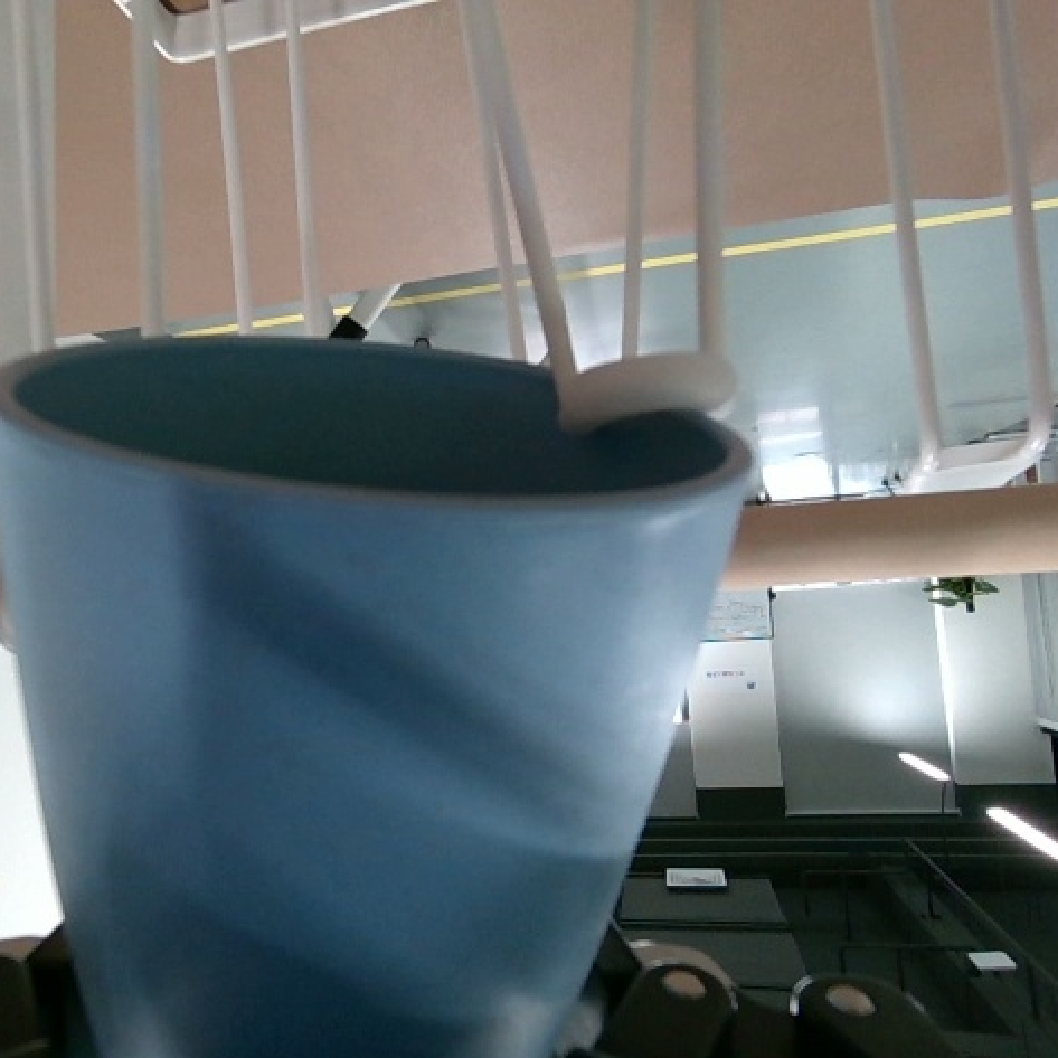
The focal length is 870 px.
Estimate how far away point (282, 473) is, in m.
0.126
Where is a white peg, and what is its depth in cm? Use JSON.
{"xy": [647, 392], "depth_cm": 10.5}
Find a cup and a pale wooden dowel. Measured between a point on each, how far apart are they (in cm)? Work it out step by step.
Cup: at (356, 737), depth: about 7.7 cm
Pale wooden dowel: at (940, 540), depth: about 13.0 cm
Difference in the image plane: about 8.7 cm
Depth difference = 13.0 - 7.7 = 5.3 cm
Distance = sqrt(difference in the image plane^2 + depth difference^2) = sqrt(8.7^2 + 5.3^2) = 10.2 cm
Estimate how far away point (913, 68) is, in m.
0.300
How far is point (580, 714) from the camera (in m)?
0.082
